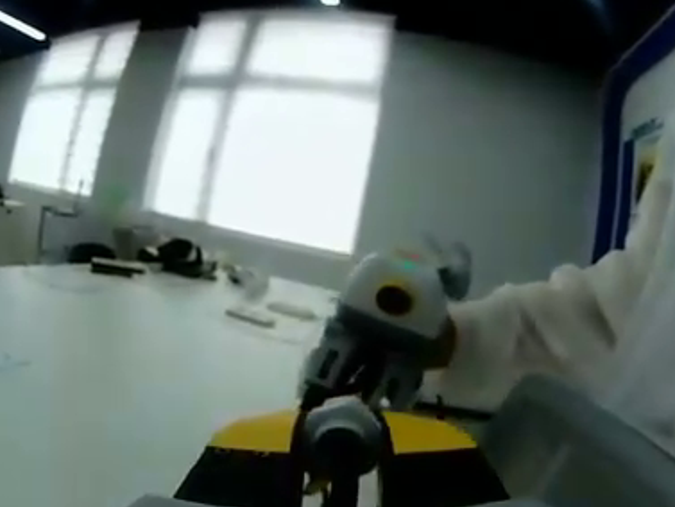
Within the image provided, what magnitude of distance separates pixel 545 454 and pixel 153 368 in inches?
24.59

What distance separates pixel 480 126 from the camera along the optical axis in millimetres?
2232

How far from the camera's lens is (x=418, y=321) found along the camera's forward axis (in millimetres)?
255

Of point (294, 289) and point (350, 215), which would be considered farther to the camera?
point (350, 215)

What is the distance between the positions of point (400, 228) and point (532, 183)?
0.930 meters

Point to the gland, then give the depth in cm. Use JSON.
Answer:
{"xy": [344, 430], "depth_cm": 9.3}

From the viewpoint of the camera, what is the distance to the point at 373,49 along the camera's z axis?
2.322m

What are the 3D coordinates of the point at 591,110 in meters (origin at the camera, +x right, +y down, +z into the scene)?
(1.795, -1.000, 2.099)

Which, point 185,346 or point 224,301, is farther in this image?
point 224,301

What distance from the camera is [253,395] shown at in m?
0.623

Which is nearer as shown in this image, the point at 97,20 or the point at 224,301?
the point at 224,301

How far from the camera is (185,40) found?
2.487 m

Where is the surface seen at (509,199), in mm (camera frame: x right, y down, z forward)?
(1095, -338, 2228)

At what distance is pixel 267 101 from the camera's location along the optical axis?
243.7 cm

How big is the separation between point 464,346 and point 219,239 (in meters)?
2.389

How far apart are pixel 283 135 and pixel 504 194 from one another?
1493mm

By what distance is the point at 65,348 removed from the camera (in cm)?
55.1

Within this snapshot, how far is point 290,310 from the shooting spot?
1336 mm
